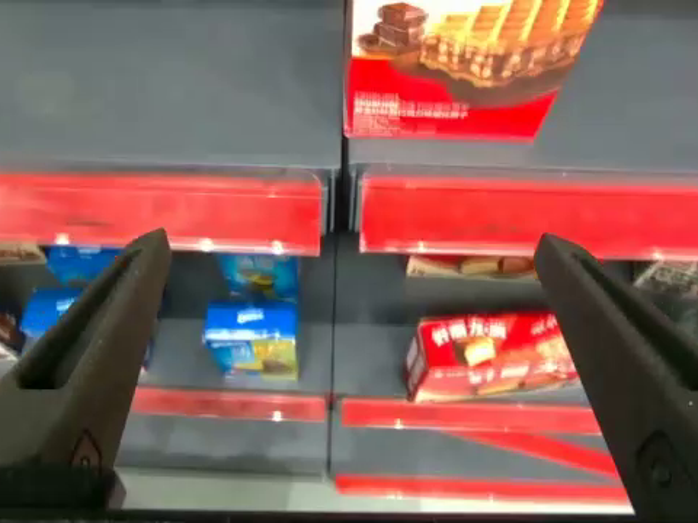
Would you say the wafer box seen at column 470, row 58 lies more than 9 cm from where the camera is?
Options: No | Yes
Yes
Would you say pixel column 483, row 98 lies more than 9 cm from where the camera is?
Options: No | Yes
Yes
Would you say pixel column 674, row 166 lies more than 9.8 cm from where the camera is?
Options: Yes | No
Yes
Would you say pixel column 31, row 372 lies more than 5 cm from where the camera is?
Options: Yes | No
Yes
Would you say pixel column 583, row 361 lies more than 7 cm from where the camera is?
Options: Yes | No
Yes
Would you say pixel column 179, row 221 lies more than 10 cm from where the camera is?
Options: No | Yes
Yes
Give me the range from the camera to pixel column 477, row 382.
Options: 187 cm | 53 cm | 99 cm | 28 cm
53 cm
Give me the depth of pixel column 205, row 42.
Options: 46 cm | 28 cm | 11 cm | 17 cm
28 cm
